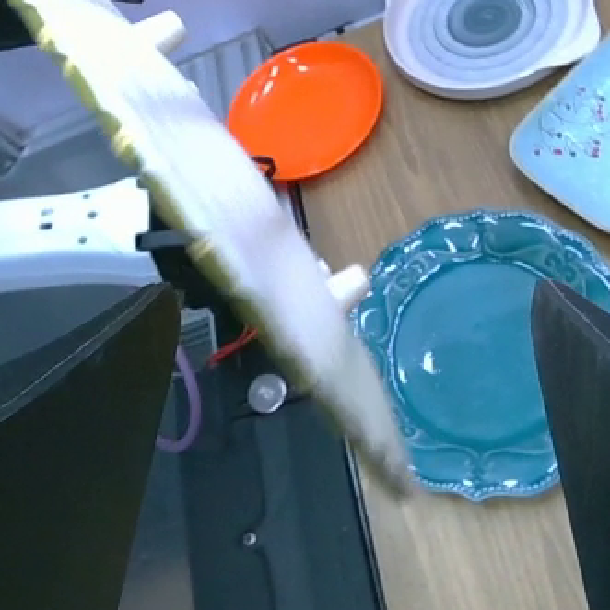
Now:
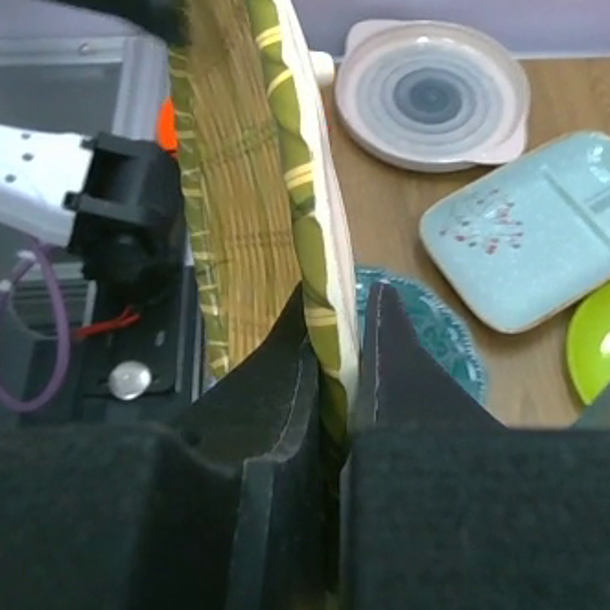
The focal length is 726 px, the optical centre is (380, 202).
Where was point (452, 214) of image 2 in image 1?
[542, 129]
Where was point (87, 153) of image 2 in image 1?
[144, 192]
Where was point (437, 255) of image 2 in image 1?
[538, 177]
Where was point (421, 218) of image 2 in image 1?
[509, 144]
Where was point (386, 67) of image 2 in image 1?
[430, 4]
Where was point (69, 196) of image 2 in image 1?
[138, 238]
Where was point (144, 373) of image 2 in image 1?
[280, 383]
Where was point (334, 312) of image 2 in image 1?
moved
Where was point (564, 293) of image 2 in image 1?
out of view
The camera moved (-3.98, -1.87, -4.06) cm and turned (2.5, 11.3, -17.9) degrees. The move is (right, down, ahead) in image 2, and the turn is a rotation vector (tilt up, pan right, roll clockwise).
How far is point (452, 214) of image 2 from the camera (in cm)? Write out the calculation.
Same point in image 1: (542, 129)
Lens distortion: small
Without the rotation = (542, 129) rotated by (-2.5, -11.3, 17.9) degrees = (407, 192)
Parallax in x = 407 - 452 = -45 px
Pixels from centre = 407 - 380 = 27 px
Depth = (focal length · move right - pixels from centre · move ahead) / parallax = (726 · (-3.98) - 27 · (-4.06)) / (-45) = (-2889.48 - (-109.62)) / (-45) = -2779.86 / (-45) = 61.8 cm
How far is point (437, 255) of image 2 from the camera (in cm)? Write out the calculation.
Same point in image 1: (538, 177)
Lens distortion: small
Without the rotation = (538, 177) rotated by (-2.5, -11.3, 17.9) degrees = (390, 235)
Parallax in x = 390 - 437 = -47 px
Pixels from centre = 390 - 380 = 10 px
Depth = (focal length · move right - pixels from centre · move ahead) / parallax = (726 · (-3.98) - 10 · (-4.06)) / (-47) = (-2889.48 - (-40.6)) / (-47) = -2848.88 / (-47) = 60.6 cm
